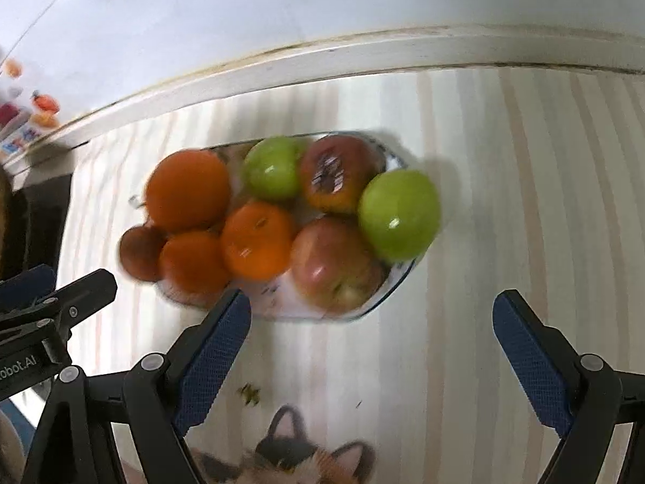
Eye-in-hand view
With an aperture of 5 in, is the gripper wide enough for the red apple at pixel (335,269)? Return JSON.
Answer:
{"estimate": true}
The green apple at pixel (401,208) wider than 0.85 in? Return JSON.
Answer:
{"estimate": true}
